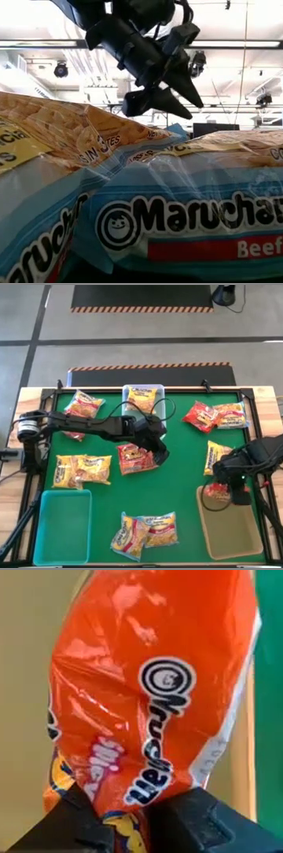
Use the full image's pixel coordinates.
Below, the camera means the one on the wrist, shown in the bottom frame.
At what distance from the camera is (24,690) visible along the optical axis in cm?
22.5

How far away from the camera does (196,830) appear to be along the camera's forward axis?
67 millimetres

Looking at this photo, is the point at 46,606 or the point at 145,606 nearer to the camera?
the point at 145,606

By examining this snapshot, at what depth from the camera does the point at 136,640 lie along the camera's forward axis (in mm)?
73

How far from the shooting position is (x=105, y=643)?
75 millimetres

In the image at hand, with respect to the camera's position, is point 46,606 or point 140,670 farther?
point 46,606

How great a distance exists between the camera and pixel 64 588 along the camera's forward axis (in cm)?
20.7

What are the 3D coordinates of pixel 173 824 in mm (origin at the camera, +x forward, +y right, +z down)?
(74, 6, 21)

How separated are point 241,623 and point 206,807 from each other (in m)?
0.035

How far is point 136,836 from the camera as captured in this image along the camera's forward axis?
0.076 m

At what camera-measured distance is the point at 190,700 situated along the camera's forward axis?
2.98 inches

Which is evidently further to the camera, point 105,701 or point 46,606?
point 46,606

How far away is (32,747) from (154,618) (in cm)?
17.9

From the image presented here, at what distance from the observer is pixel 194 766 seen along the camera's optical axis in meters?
0.082

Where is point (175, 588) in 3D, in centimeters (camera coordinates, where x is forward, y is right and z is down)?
(7.1, 0.6, -2.2)

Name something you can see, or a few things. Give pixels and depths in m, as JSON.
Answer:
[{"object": "red noodle packet", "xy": [155, 660], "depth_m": 0.073}]

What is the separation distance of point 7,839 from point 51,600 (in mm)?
149
